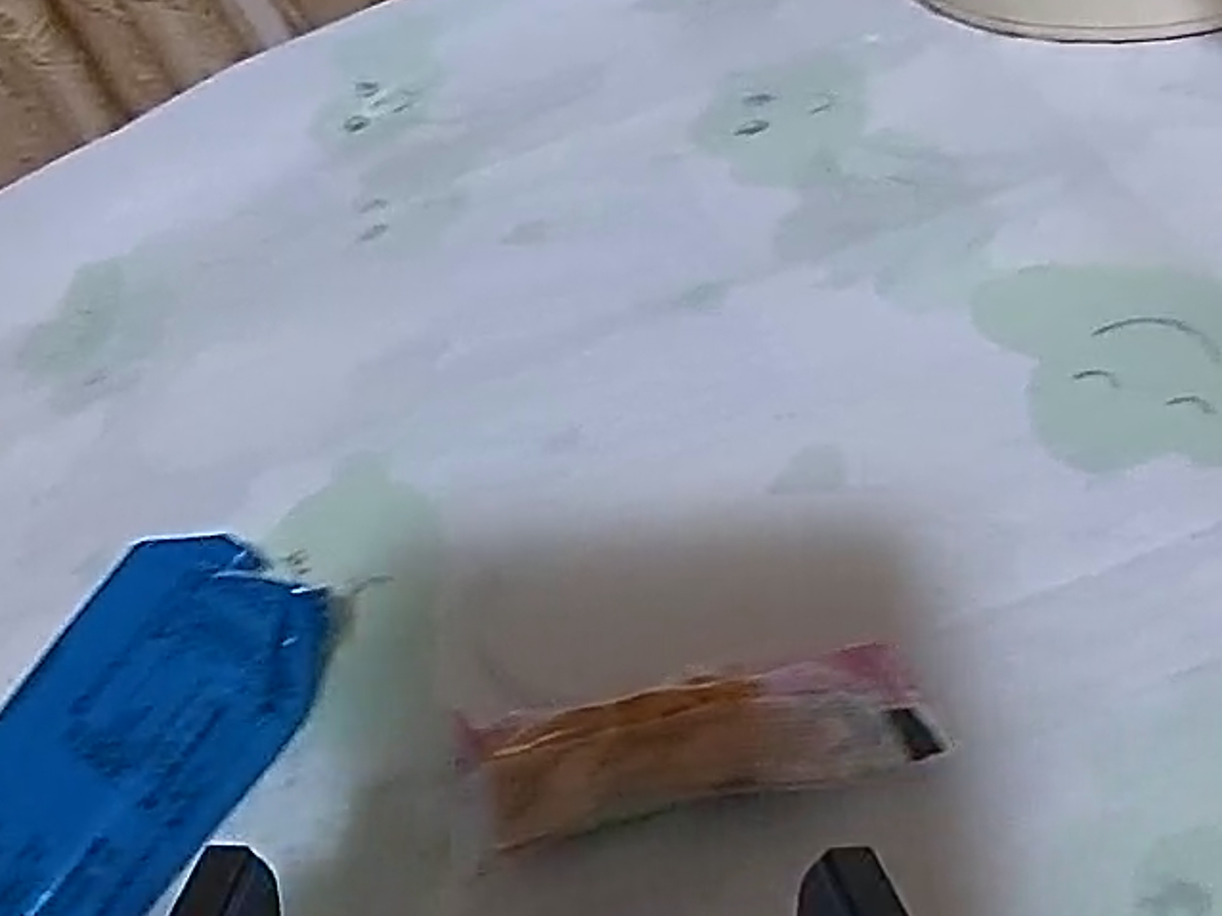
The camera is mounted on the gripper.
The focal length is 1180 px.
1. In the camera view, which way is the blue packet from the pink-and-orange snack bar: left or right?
Left
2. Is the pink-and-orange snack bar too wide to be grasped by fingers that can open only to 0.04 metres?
No
